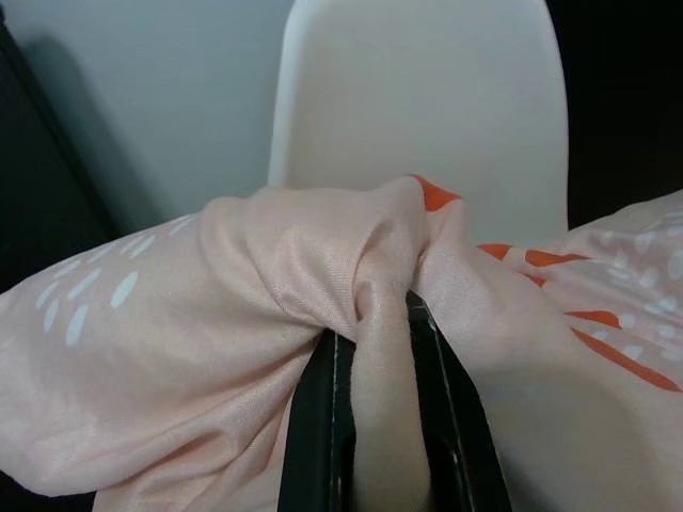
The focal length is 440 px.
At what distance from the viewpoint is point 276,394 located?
0.107m

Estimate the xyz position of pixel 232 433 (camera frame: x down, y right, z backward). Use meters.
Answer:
(0.045, -0.028, -0.109)

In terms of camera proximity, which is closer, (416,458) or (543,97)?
(416,458)

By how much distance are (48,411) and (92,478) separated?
0.085 ft

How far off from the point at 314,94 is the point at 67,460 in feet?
1.118

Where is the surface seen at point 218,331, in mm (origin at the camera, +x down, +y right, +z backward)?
(19, -31, -106)

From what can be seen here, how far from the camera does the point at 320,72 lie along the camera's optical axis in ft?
1.261

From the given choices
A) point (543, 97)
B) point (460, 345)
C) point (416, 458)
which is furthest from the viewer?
point (543, 97)

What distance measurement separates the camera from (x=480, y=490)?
6.2cm

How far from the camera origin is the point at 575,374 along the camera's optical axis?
98 mm

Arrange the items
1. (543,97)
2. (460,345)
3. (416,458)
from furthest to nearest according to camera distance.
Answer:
(543,97)
(460,345)
(416,458)

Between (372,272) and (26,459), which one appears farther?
(26,459)

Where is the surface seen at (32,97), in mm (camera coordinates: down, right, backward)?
(-200, -397, -549)

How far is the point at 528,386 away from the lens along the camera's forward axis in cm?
9.4

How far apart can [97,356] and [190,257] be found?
0.039 metres

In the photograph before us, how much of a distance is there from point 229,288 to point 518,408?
0.224 ft

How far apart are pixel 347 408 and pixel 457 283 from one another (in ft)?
0.154

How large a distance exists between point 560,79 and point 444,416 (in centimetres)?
44.1

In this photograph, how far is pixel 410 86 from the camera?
41.3 cm

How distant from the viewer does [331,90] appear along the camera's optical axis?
394 millimetres

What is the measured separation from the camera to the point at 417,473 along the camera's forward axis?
63mm

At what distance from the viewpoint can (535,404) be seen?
0.302 ft

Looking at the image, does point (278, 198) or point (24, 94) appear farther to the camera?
point (24, 94)
